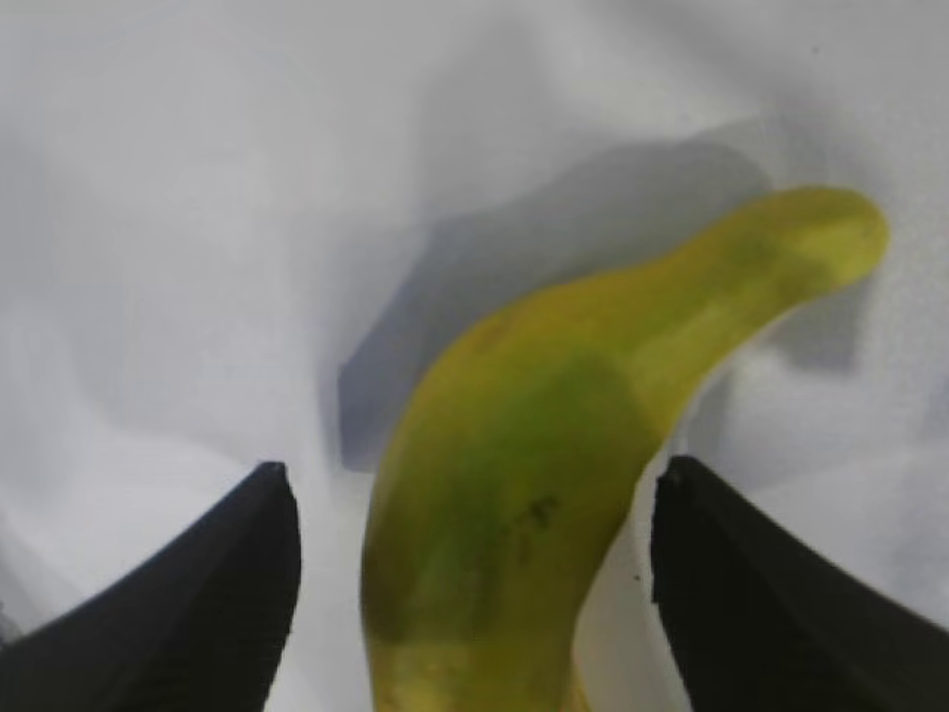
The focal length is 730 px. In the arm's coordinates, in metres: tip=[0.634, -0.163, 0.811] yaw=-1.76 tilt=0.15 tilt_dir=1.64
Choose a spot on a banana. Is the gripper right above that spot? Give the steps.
Banana: pixel (528, 433)
Going straight down, the gripper lands at: (470, 481)
Offset right in the image ≈ 0.010 m
Offset up in the image ≈ 0.023 m
Image right, in the arm's axes = (cos(yaw), sin(yaw)) = (cos(-1.76), sin(-1.76)) = (-0.188, -0.982)
Image up, in the arm's axes = (-sin(yaw), cos(yaw)) = (0.982, -0.188)
Move = offset right * image right + offset up * image up = 0.010 * (-0.188, -0.982) + 0.023 * (0.982, -0.188) = (0.021, -0.014) m
Goal = tip + move = (0.634, -0.163) + (0.021, -0.014) = (0.655, -0.177) m
Distance to move = sqrt(0.021^2 + (-0.014)^2) = 0.025 m
Lined up (within 0.02 m)? 0.025 >= 0.02, so no
